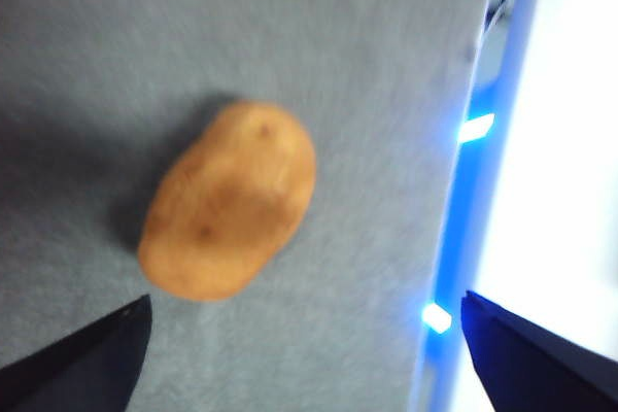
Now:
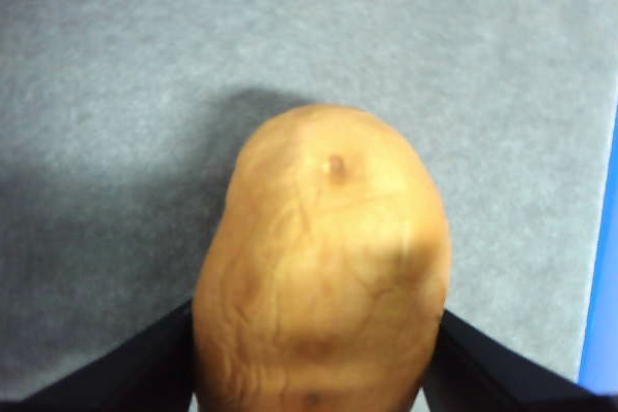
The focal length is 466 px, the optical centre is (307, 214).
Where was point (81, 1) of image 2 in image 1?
[163, 28]
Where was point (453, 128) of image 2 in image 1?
[359, 133]
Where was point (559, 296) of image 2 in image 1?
[415, 247]
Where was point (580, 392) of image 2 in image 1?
on the gripper
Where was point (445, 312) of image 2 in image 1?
on the gripper
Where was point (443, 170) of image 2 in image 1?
[351, 157]
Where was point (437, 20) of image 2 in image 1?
[356, 72]
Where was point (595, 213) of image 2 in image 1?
[440, 199]
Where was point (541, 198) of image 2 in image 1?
[407, 184]
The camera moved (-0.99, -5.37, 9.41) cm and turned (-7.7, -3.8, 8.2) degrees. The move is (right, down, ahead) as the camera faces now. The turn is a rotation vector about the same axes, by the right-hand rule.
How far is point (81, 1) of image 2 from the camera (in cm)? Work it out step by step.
Match in image 1: (163, 28)
Lens distortion: small
Corrected for the turn = (163, 28) rotated by (7.7, 3.8, -8.2) degrees = (158, -22)
Shift in x = 158 - 81 = 77 px
Pixels from centre = 158 - 307 = -149 px
Depth = (focal length × move right - pixels from centre × move ahead) / shift = (466 × (-0.99) - (-149) × 9.41) / 77 = (-461.34 - (-1402.09)) / 77 = 940.75 / 77 = 12.2 cm
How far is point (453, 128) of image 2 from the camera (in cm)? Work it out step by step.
Match in image 1: (359, 133)
Lens distortion: small
Corrected for the turn = (359, 133) rotated by (7.7, 3.8, -8.2) degrees = (376, 56)
Shift in x = 376 - 453 = -77 px
Pixels from centre = 376 - 307 = 69 px
Depth = (focal length × move right - pixels from centre × move ahead) / shift = (466 × (-0.99) - 69 × 9.41) / (-77) = (-461.34 - 649.29) / (-77) = -1110.63 / (-77) = 14.4 cm
